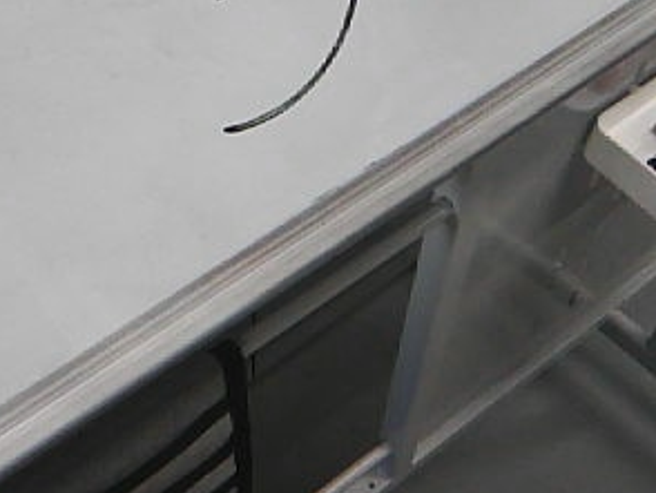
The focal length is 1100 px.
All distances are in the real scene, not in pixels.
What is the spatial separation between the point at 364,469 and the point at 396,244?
0.274 meters

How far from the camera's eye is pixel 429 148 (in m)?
0.420

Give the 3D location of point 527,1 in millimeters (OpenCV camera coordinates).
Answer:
(74, -93, 432)

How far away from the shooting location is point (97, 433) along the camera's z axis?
0.452 metres

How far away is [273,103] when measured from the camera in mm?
375

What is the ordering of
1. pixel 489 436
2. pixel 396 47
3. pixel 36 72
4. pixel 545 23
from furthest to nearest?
pixel 489 436 > pixel 545 23 > pixel 396 47 > pixel 36 72

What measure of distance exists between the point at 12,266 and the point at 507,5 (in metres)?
0.213

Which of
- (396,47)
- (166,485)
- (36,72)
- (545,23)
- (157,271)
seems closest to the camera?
(36,72)

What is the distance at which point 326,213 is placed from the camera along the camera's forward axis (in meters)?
0.400

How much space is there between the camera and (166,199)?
35.8cm

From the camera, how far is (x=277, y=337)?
1.707 feet

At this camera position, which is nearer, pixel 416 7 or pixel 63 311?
pixel 63 311

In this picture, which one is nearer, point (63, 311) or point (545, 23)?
point (63, 311)

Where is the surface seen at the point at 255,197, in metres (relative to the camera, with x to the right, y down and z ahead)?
(-0.025, -0.017, 0.379)

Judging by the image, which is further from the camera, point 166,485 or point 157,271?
point 166,485

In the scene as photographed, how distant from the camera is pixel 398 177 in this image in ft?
1.358

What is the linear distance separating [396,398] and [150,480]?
0.252 meters

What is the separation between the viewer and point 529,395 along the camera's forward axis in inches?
52.75

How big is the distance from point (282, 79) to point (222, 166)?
36 millimetres

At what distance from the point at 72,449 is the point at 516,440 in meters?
0.925

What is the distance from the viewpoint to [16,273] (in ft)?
1.088

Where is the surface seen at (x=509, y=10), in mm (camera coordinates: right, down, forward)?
(67, -89, 428)

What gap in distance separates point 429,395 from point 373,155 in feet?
1.144
